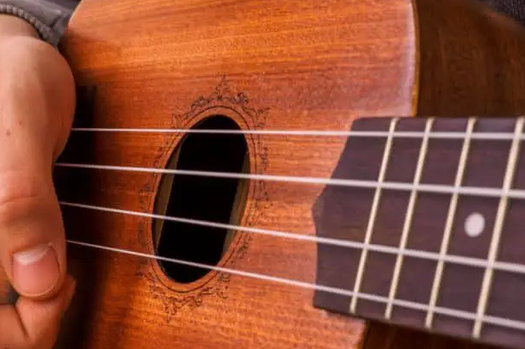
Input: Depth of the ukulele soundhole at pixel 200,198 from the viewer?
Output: 31.4 cm
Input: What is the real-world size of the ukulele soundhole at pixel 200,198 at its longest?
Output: 5.0 cm
